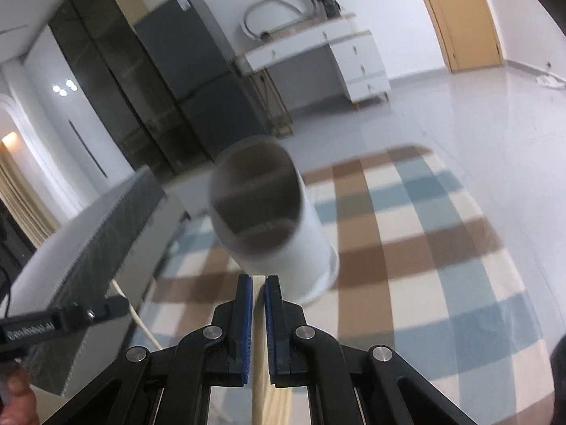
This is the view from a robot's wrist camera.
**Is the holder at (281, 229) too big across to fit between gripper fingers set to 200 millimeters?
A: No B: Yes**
A

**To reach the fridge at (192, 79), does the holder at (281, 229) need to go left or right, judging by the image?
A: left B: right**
A

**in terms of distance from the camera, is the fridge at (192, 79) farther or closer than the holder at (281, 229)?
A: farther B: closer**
A

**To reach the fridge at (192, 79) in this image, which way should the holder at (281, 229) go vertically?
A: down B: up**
B

